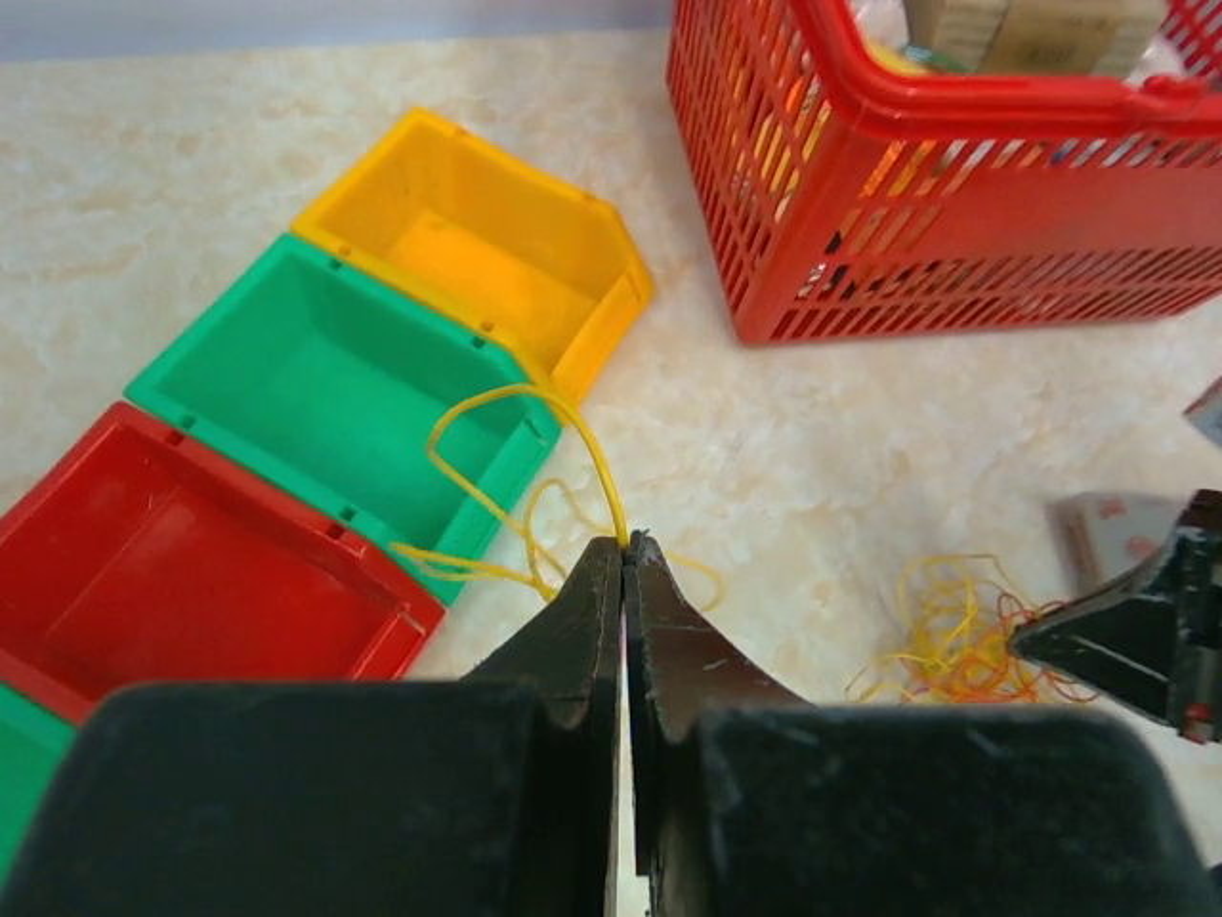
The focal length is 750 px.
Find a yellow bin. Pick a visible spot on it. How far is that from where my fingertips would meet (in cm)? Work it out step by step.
Where the fingertips would meet: pixel (625, 556), depth ≈ 14.9 cm
Yellow bin: pixel (516, 253), depth ≈ 50.4 cm
Ahead = object depth - fingertip depth = 50.4 - 14.9 = 35.5 cm
Right of the fingertips ≈ -7.2 cm
Down from the fingertips ≈ -15.9 cm
Distance = √(ahead² + right² + down²) = √(35.5² + (-7.2)² + (-15.9)²) = 39.6 cm
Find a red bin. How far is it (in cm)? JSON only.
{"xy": [881, 201], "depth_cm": 36.1}
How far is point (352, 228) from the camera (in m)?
0.439
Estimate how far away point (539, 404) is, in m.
0.416
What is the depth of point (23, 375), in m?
0.425
